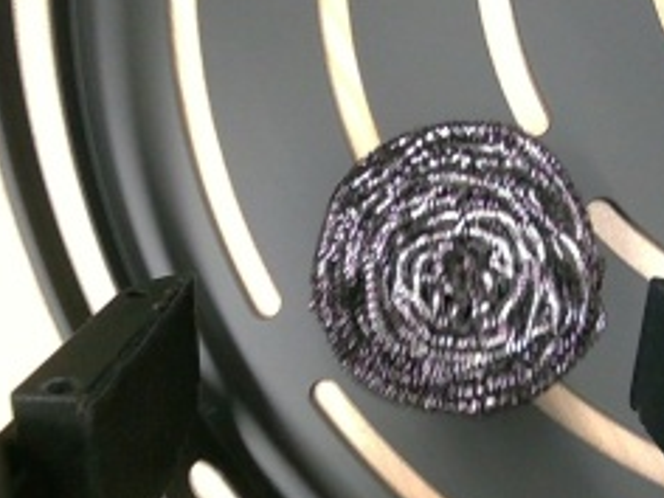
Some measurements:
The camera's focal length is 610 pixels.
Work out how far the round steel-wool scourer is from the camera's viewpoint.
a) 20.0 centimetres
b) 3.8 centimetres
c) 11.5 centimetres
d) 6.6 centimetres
c)
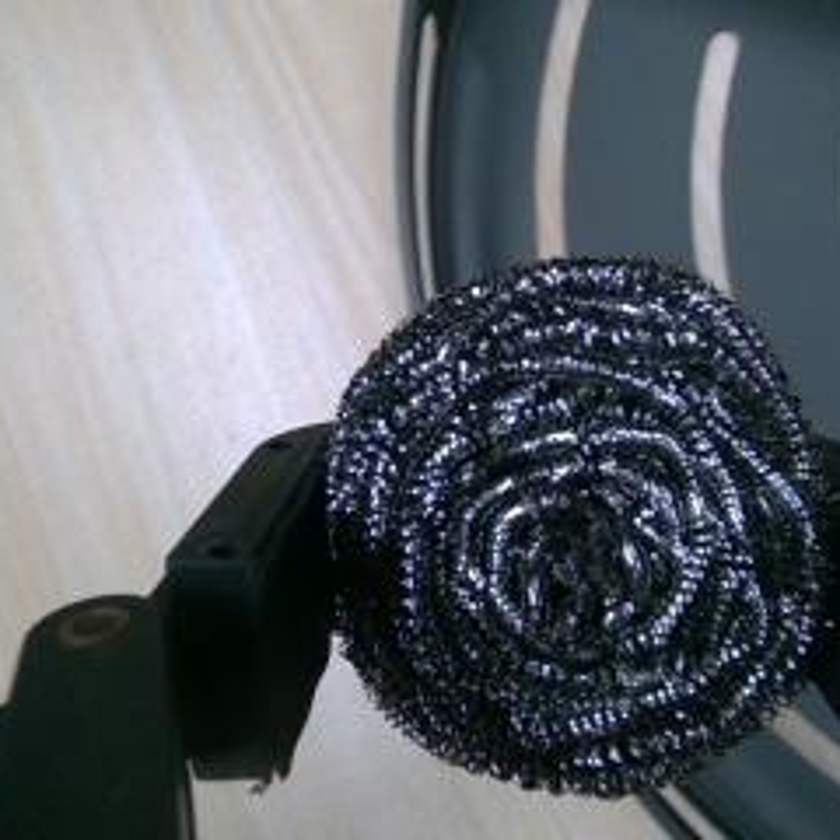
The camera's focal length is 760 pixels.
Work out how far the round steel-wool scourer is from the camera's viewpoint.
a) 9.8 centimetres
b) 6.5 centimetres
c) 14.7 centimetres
b)
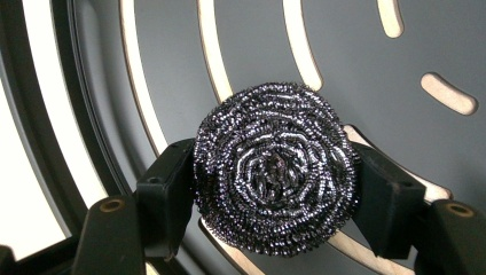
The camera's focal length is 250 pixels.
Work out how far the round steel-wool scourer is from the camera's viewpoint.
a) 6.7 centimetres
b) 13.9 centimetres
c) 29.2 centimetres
a)
